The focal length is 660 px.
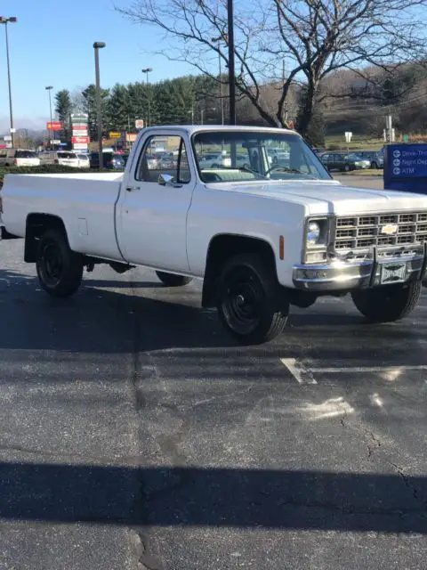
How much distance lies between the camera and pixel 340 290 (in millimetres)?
5711

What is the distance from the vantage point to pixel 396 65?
13336 millimetres

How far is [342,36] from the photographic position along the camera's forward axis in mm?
12633

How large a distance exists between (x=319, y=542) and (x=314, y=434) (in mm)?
1282

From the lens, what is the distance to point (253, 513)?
3.38 meters

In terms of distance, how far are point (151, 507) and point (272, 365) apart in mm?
2578

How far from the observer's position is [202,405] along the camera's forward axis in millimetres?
4891

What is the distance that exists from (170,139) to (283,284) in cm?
237

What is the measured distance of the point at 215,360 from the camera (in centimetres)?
599

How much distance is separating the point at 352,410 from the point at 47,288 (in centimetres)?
508

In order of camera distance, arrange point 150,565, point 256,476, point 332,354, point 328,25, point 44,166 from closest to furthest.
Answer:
point 150,565 < point 256,476 < point 332,354 < point 328,25 < point 44,166

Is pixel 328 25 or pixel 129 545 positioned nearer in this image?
pixel 129 545

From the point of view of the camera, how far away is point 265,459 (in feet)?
13.1

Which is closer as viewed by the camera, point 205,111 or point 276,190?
point 276,190

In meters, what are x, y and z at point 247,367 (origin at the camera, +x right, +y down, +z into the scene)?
(0.30, 0.72, 5.77)

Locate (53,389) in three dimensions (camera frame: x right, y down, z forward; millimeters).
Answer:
(-1276, 835, 5258)

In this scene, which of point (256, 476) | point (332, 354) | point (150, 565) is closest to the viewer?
point (150, 565)

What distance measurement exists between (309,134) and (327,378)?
37.4ft

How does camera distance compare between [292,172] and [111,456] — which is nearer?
[111,456]

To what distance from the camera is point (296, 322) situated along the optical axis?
7.34m

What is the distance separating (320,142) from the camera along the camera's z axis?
6222 centimetres

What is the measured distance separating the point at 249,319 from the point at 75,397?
6.12ft

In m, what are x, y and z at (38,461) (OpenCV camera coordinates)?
(-1.06, 1.07, 3.98)
